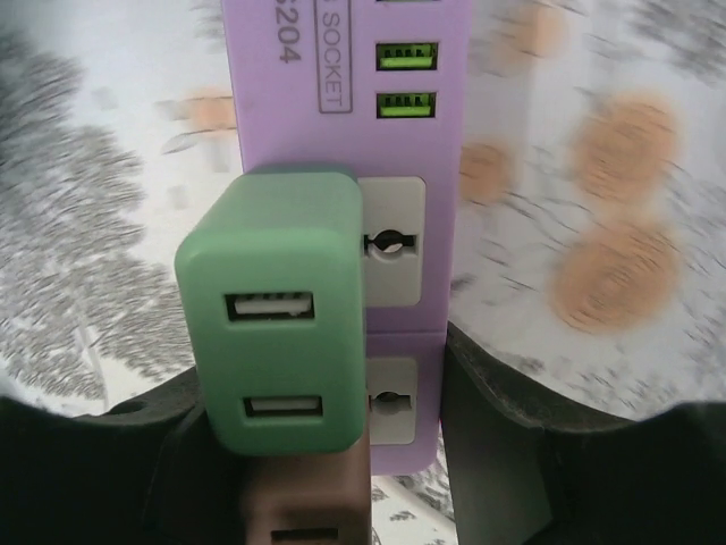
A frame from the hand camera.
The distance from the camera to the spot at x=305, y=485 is 8.1 cm.
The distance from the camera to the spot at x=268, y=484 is 8.2 cm.
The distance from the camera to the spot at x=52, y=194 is 14.0 cm.
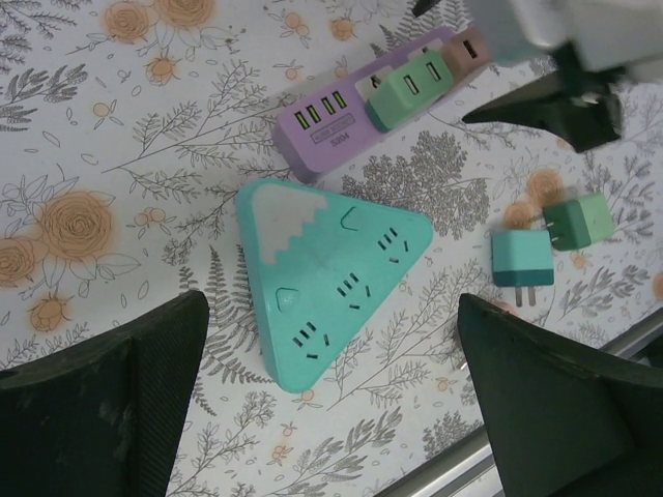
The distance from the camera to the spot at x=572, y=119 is 17.4 cm.
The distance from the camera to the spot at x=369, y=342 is 30.1 cm.
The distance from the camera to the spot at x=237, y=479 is 26.9 cm.
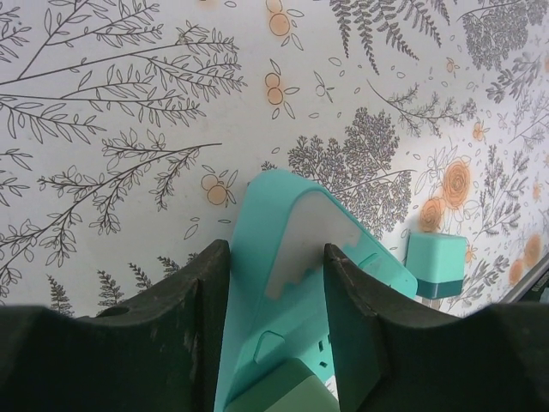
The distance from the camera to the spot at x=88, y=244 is 14.0 cm.
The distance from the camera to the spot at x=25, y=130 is 12.5 cm.
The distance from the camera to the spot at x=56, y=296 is 13.6 cm.
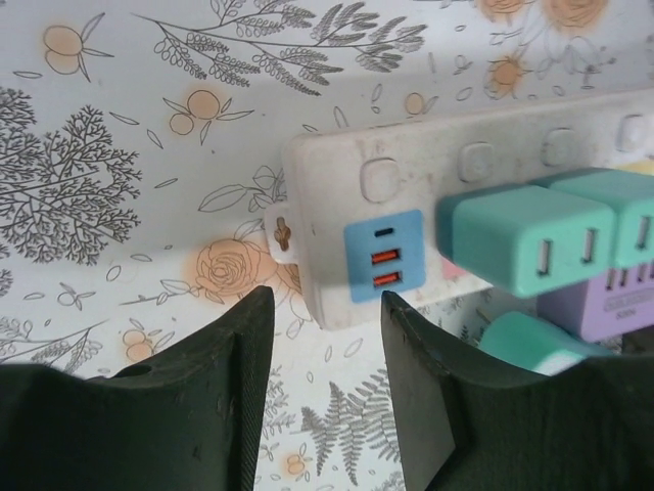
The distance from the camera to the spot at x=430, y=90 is 17.8 cm.
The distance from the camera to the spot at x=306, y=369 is 20.1 cm.
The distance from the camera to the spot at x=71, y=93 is 13.8 cm.
